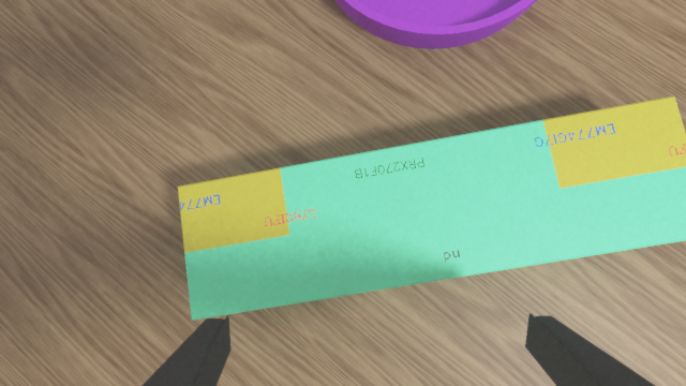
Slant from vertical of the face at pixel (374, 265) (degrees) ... 90 degrees
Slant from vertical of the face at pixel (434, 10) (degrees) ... 90 degrees
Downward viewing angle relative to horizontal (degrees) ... 81 degrees
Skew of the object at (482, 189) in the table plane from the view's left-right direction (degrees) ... 9 degrees
